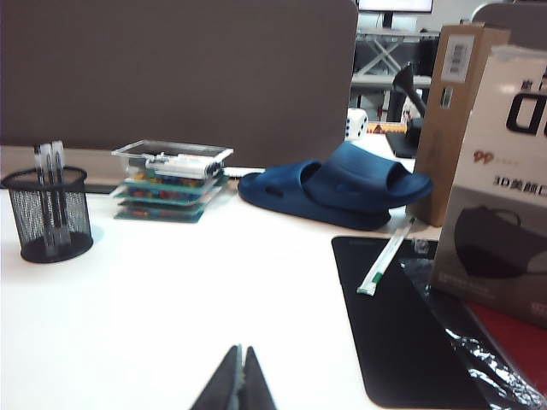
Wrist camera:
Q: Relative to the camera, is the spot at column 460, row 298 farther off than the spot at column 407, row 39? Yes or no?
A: No.
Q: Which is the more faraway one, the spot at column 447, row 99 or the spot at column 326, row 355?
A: The spot at column 447, row 99.
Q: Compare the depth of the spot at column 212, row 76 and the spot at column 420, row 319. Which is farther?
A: The spot at column 212, row 76.
